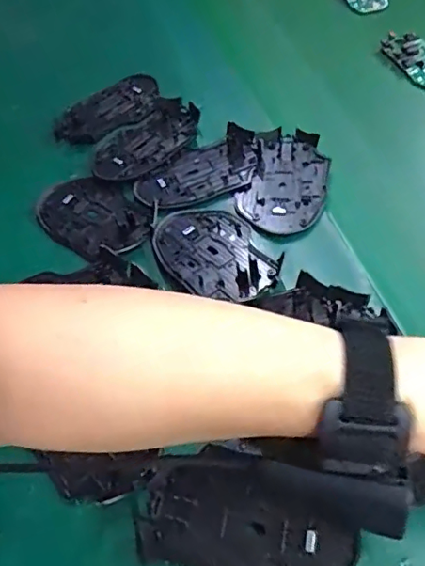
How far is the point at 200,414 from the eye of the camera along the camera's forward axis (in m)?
0.228

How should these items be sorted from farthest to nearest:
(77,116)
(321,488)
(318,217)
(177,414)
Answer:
(77,116), (318,217), (321,488), (177,414)

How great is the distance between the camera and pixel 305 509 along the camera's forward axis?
0.295m

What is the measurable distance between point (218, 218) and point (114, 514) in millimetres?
228

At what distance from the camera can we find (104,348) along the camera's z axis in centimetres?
21.5

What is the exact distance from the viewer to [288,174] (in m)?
0.460

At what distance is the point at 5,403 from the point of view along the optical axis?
219mm

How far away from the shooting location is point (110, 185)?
47.0 cm

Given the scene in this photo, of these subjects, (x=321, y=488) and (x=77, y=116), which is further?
(x=77, y=116)

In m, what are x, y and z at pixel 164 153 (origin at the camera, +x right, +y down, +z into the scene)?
(-0.044, -0.118, 0.483)

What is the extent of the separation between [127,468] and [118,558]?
47mm

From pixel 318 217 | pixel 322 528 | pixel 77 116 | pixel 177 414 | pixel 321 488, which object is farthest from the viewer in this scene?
pixel 77 116

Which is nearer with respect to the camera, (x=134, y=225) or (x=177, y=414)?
(x=177, y=414)

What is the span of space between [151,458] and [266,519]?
7.5 centimetres

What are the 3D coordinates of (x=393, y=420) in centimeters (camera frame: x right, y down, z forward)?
(7.0, 5.3, 21.2)

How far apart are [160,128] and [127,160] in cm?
4.9

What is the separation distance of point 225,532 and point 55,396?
0.144 metres

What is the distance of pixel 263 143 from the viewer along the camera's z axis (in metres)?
0.470

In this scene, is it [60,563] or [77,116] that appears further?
[77,116]

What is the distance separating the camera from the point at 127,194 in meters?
0.467

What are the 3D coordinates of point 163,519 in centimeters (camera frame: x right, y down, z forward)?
(-2.8, 13.4, 31.4)

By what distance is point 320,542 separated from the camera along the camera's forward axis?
0.287m

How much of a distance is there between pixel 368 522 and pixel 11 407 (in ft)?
0.556
